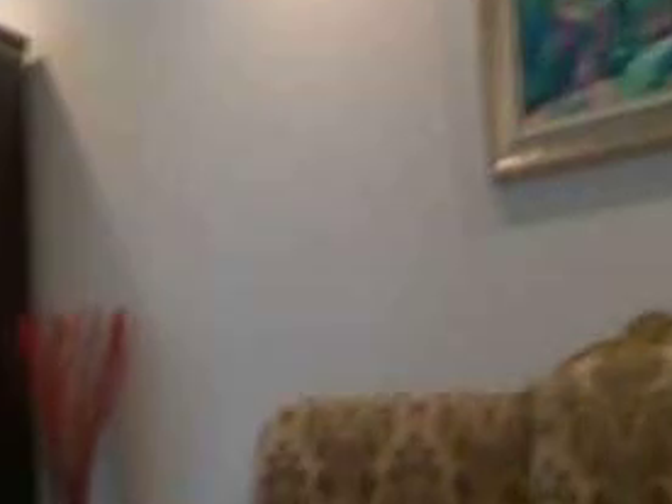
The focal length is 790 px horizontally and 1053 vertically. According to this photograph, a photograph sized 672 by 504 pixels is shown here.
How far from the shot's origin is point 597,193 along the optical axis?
2008 mm

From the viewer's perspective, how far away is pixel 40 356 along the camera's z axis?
2605mm

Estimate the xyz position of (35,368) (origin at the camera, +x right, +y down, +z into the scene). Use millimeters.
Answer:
(-991, 289, 2595)

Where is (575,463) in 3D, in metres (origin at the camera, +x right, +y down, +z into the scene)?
(0.516, 0.343, 1.696)

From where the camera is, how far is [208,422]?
2.518 metres

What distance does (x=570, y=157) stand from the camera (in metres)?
2.031

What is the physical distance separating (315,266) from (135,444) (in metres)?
0.813

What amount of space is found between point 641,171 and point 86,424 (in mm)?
1807

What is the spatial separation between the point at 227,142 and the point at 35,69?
99.5 centimetres

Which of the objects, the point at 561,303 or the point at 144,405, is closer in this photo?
the point at 561,303

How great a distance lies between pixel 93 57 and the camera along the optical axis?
294.2 cm

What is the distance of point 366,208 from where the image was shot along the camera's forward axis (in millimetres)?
2316

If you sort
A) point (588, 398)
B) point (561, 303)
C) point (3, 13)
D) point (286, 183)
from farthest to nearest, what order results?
point (3, 13)
point (286, 183)
point (561, 303)
point (588, 398)

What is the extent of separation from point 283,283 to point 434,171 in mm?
538

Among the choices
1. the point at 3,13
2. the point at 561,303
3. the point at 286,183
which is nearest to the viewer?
the point at 561,303

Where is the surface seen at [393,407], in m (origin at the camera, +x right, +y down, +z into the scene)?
(0.139, 0.289, 1.946)

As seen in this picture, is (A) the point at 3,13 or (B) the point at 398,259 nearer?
(B) the point at 398,259

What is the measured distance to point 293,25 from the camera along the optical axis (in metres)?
2.506

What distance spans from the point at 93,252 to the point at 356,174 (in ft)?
3.499

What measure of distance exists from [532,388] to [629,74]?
2.128ft

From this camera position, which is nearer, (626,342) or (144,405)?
(626,342)

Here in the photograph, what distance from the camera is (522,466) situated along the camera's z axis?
5.787 ft

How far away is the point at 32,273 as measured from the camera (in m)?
2.988
